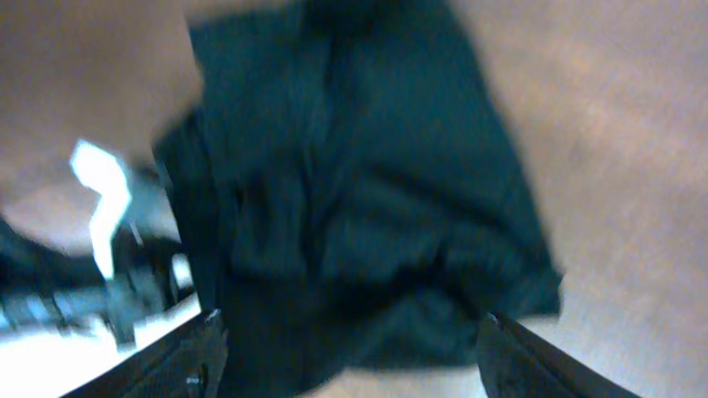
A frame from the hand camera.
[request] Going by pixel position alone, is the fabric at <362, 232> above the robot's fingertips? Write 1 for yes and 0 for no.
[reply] 1
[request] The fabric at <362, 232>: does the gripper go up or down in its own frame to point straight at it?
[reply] down
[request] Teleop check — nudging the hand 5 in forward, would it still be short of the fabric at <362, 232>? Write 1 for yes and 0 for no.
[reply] 1
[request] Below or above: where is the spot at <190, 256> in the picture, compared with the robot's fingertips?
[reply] above
